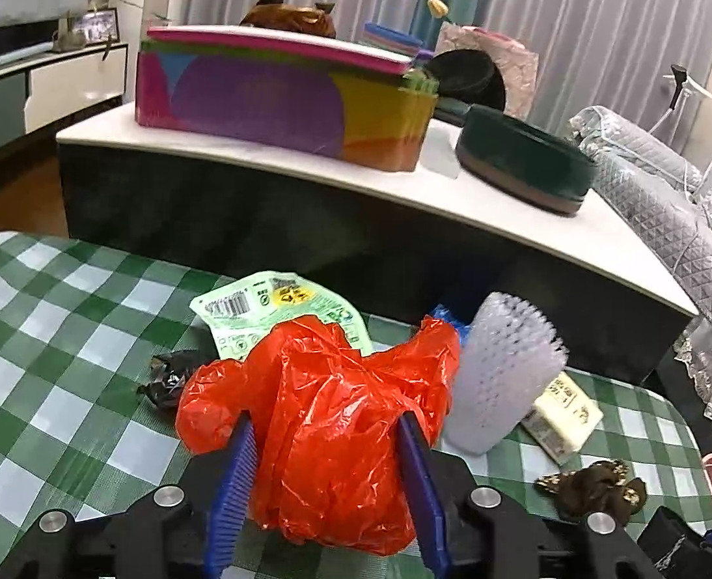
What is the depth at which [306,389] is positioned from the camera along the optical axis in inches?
4.02

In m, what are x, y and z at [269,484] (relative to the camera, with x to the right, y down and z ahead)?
(-0.023, 0.053, 0.099)

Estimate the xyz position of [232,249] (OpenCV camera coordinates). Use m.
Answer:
(-0.094, -0.031, 0.296)

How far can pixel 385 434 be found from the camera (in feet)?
0.334

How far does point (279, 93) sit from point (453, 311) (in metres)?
0.208

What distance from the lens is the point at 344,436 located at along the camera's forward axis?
0.096m

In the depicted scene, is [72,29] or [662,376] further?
[72,29]

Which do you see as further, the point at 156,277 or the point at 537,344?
the point at 156,277

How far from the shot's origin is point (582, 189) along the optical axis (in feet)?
1.075

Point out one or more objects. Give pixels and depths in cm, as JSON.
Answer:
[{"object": "green-checked tablecloth", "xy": [4, 417], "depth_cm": 15.8}]

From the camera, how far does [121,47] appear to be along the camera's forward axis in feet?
3.961

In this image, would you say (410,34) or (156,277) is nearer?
(156,277)

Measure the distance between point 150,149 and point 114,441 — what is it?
0.204m

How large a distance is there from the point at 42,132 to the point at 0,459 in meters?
1.637

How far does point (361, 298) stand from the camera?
1.008 ft

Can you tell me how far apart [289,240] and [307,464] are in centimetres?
21.3

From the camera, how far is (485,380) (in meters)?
0.211

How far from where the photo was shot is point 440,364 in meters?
0.127
